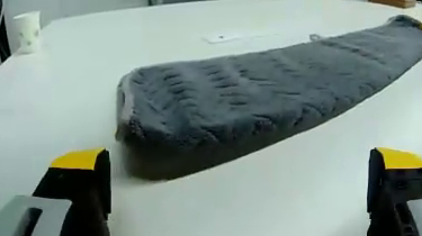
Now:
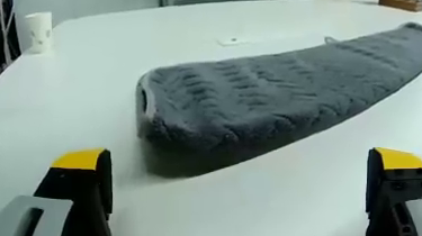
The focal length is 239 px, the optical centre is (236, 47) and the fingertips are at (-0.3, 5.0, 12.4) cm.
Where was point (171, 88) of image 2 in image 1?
[151, 89]
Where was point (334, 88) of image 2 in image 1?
[319, 86]
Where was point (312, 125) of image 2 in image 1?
[295, 125]
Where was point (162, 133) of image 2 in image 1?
[138, 135]
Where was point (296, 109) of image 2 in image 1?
[277, 109]
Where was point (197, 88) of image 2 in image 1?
[178, 88]
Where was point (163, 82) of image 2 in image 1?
[144, 83]
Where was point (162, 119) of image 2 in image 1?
[138, 121]
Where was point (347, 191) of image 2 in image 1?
[341, 191]
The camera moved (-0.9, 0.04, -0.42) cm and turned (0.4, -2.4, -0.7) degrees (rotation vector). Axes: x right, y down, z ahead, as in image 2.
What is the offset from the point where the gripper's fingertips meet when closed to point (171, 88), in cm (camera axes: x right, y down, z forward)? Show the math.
Same point in image 1: (151, 89)
Lens distortion: small
Without the rotation = (151, 89) rotated by (-0.4, 2.4, 0.7) degrees = (162, 89)
Disparity in x = 162 − 171 = -9 px, too small to triangulate
Depth ≈ 25.4 cm
Right of the camera ≈ -7.3 cm
Down from the camera ≈ 4.5 cm
Offset = (right, down, depth) − fingertips = (-7.3, 4.5, 25.4) − (-0.3, 5.0, 12.4) = (-7.0, -0.5, 13.0) cm
Would closing now pinch that exact spot? no
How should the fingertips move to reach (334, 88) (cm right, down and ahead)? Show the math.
Same point in image 1: (319, 86)
Lens distortion: small
Without the rotation = (319, 86) rotated by (-0.4, 2.4, 0.7) degrees = (330, 89)
Disparity in x = 330 − 334 = -4 px, too small to triangulate
Depth ≈ 25.3 cm
Right of the camera ≈ 11.1 cm
Down from the camera ≈ 4.6 cm
Offset = (right, down, depth) − fingertips = (11.1, 4.6, 25.3) − (-0.3, 5.0, 12.4) = (11.4, -0.4, 12.9) cm
Would closing now pinch that exact spot? no
